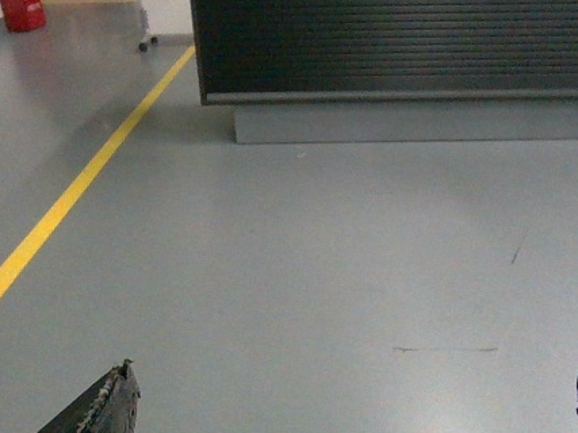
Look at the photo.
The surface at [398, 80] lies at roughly 1.71 meters from the camera.
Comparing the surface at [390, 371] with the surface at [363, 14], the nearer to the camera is the surface at [390, 371].
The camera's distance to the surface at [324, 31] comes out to 1.65 meters.
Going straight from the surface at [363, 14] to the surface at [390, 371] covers 1.14 meters.
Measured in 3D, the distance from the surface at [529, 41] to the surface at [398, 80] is 0.41 meters.
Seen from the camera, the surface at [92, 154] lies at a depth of 1.78 meters.
